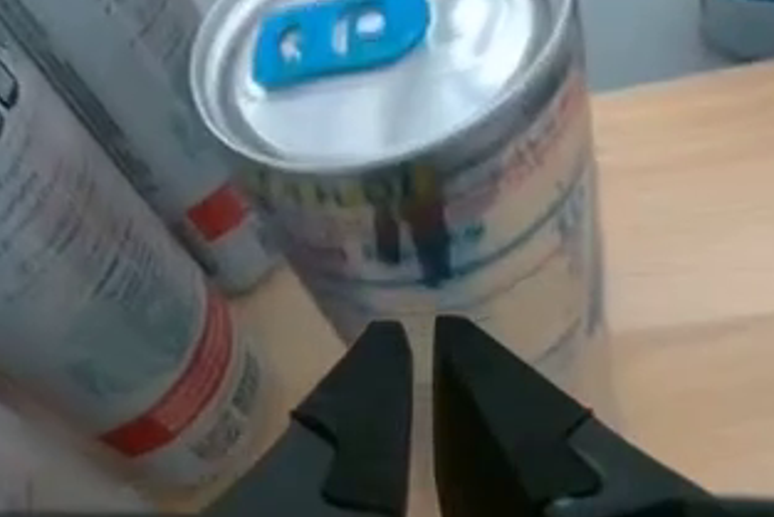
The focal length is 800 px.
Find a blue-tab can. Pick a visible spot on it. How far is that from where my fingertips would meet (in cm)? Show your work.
Where the fingertips would meet: pixel (395, 351), depth ≈ 10.9 cm
Blue-tab can: pixel (406, 137), depth ≈ 10.2 cm
Ahead = object depth − fingertip depth = 10.2 − 10.9 = -0.7 cm
Right of the fingertips ≈ 0.1 cm
Down from the fingertips ≈ -2.8 cm
Straight-line distance = √(ahead² + right² + down²) = √((-0.7)² + 0.1² + (-2.8)²) = 2.9 cm
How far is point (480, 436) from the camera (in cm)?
7.4
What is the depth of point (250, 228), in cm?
23.9
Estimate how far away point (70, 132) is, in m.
0.155
